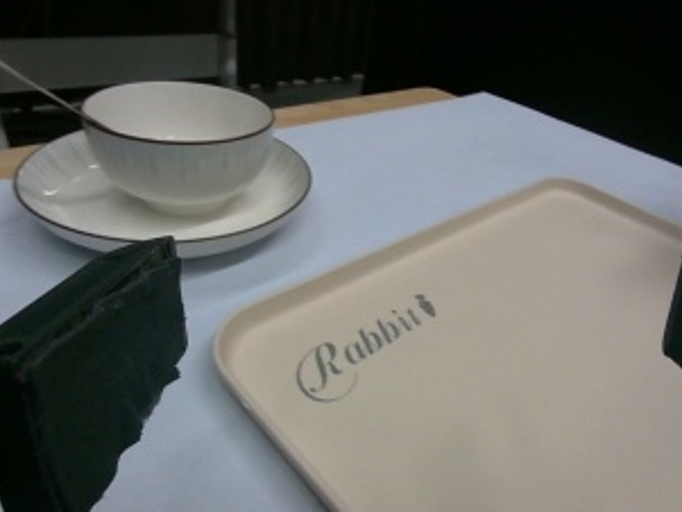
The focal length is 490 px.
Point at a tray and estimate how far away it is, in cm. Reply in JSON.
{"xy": [456, 381], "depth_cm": 24.8}
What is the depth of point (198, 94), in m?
0.357
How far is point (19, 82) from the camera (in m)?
1.426
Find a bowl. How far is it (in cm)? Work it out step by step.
Location: (152, 143)
Edges: (91, 148), (270, 148)
Apparent size = 270 - 91 = 179 px
Physical size ~ 10.2 cm
Depth = focal length * physical size / apparent size = 490 * 10.2 / 179 = 27.9 cm
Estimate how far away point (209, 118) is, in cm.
35.7
